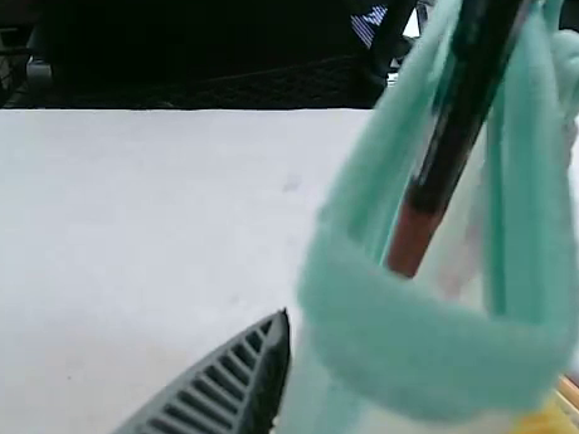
Along the viewing axis, pixel 50,234 lies beyond pixel 233,415 by 21.7 cm.
In camera coordinates, pixel 35,305 has a depth of 28.4 cm.
Pixel 79,292 has a depth from the camera of 29.3 cm.
Pixel 144,284 is more remote from the camera than pixel 105,400 by 4.7 cm.
The camera depth at pixel 277,298 is 30.9 cm.
